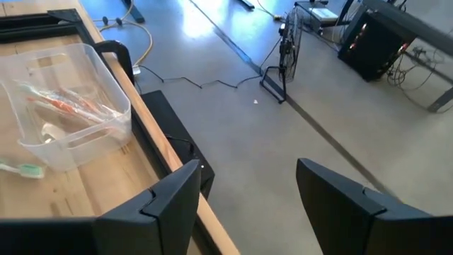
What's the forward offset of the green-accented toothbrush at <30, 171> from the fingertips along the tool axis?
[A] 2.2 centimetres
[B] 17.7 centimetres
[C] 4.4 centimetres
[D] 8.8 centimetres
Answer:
B
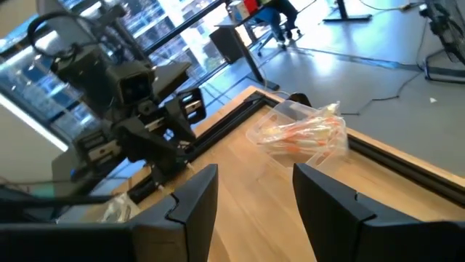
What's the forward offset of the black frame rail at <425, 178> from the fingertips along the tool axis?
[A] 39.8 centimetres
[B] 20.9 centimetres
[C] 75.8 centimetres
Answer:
B
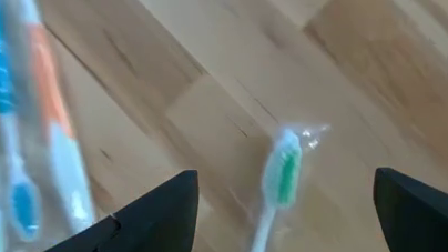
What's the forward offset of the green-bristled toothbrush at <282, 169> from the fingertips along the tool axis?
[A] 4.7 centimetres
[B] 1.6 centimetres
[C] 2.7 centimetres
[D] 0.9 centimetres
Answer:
A
